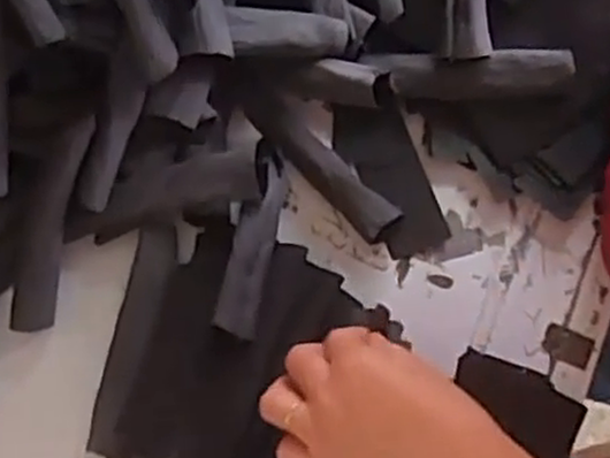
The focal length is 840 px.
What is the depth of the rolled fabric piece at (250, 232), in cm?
55.7
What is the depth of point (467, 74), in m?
0.579
